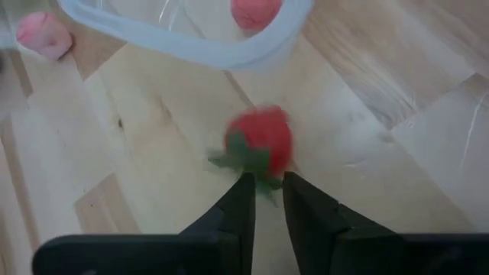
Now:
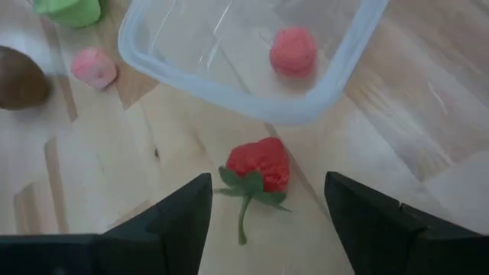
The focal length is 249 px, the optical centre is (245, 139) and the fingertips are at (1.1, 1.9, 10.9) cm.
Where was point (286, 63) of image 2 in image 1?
[247, 12]
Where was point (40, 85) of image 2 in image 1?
out of view
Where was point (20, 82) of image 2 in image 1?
out of view
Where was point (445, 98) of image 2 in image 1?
[411, 42]
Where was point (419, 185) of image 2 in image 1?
[387, 133]
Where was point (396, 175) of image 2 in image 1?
[364, 124]
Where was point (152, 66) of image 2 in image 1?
[101, 20]
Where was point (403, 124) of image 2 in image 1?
[370, 73]
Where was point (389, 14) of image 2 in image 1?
out of view
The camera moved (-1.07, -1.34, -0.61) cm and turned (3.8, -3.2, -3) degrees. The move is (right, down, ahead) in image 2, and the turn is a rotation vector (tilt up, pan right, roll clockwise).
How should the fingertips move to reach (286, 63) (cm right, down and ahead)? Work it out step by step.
Match in image 1: (247, 12)
Lens distortion: small
With the camera's turn undone = (247, 12) rotated by (-3.8, 3.2, 3) degrees = (267, 32)
Shift in y = 32 − 63 = -31 px
Pixels from centre = 32 − 139 = -107 px
Depth = (focal length × move down − pixels from centre × move ahead) / shift = (249 × (-1.34) − (-107) × (-0.61)) / (-31) = (-333.66 − 65.27) / (-31) = -398.93 / (-31) = 12.9 cm
Right of the camera = (x − centre x) × depth / focal length = (286 − 245) × 12.9 / 249 = 2.1 cm
Down from the camera = (y − centre y) × depth / focal length = (63 − 139) × 12.9 / 249 = -3.9 cm
Offset = (right, down, depth) − fingertips = (2.1, -3.9, 12.9) − (1.1, 1.9, 10.9) = (1.0, -5.8, 2.0) cm
Between the fingers? no
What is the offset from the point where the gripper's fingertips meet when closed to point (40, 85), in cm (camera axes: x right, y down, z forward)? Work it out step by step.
Match in image 1: out of view, so can't triangulate
Depth by eye ≈ 21.8 cm
Right of the camera ≈ -18.2 cm
Down from the camera ≈ -4.8 cm
Offset = (right, down, depth) − fingertips = (-18.2, -4.8, 21.8) − (1.1, 1.9, 10.9) = (-19.3, -6.7, 10.9) cm
Between the fingers? no
